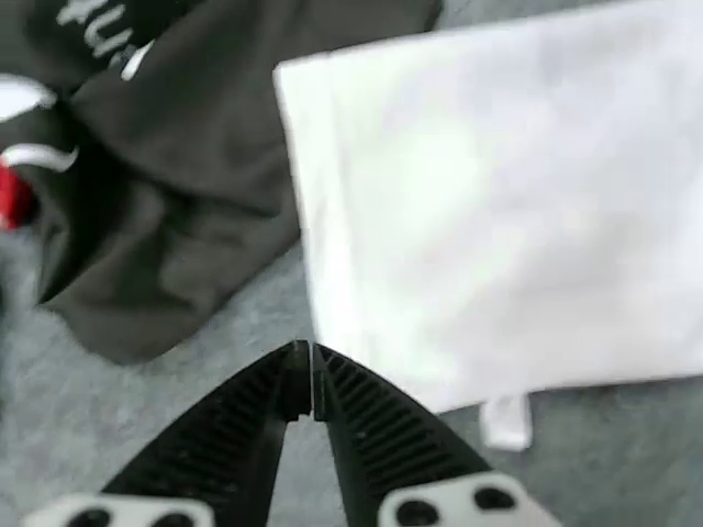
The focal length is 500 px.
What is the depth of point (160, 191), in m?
0.201
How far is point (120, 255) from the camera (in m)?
0.185
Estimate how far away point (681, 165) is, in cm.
20.3
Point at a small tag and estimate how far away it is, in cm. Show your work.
Location: (505, 423)
Edges: (505, 396), (505, 449)
Apparent size = 449 - 396 = 53 px
Physical size ~ 2.0 cm
Distance from the camera = focal length * physical size / apparent size = 500 * 2.0 / 53 = 18.9 cm
